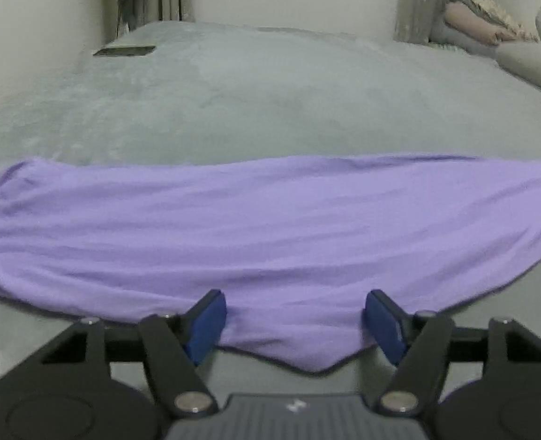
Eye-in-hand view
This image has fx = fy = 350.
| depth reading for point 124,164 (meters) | 0.284 |
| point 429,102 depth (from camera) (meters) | 0.490 |
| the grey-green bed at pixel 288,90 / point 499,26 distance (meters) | 1.807 |
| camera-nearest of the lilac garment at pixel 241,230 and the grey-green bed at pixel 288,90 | lilac garment |
